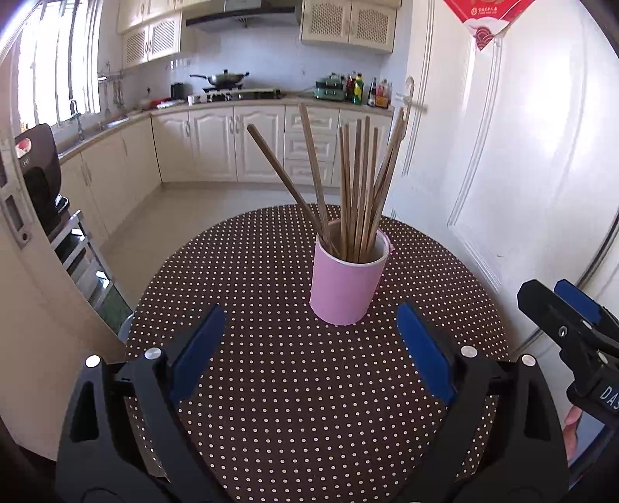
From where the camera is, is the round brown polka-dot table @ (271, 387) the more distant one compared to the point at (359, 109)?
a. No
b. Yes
a.
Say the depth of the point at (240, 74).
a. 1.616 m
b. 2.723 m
a.
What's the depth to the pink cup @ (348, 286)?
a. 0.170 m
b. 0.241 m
b.
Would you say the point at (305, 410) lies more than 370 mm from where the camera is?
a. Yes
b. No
b.
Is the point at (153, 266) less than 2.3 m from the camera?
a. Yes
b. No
a.
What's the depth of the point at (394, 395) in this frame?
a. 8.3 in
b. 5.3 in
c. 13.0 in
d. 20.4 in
a.
